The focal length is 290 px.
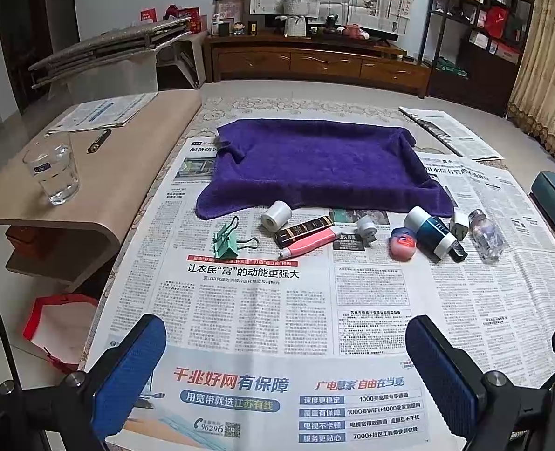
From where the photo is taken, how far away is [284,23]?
1.808 metres

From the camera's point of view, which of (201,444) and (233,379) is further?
(233,379)

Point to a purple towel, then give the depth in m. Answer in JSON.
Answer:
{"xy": [323, 164], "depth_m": 0.484}

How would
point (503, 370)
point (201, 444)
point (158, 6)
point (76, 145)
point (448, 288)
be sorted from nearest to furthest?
1. point (201, 444)
2. point (503, 370)
3. point (448, 288)
4. point (76, 145)
5. point (158, 6)

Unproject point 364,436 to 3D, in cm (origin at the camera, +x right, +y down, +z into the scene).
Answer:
(7.8, 19.1, 20.0)

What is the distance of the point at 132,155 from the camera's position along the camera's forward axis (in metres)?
0.439

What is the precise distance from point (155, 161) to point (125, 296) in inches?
10.07

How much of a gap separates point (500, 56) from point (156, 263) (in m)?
3.111

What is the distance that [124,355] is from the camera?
75mm

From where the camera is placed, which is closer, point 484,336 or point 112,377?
point 112,377

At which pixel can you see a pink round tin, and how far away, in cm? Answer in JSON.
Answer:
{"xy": [402, 244], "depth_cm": 34.1}

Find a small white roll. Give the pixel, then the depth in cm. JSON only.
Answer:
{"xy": [276, 215], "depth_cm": 36.3}

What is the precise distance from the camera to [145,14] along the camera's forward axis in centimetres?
182.4

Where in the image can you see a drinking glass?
(52, 173)

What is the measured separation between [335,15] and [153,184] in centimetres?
219.6

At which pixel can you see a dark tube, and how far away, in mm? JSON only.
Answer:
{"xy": [304, 230], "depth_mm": 366}

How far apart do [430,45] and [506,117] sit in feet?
3.654

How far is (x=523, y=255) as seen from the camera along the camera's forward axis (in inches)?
13.57

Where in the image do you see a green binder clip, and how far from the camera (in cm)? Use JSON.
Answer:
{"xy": [228, 238], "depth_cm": 34.8}

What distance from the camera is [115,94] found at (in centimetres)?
132.8

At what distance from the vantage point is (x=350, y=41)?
72.29 inches

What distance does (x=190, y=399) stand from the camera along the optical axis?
0.738 ft

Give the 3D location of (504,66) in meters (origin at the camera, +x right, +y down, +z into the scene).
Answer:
(2.152, -1.568, 1.772)
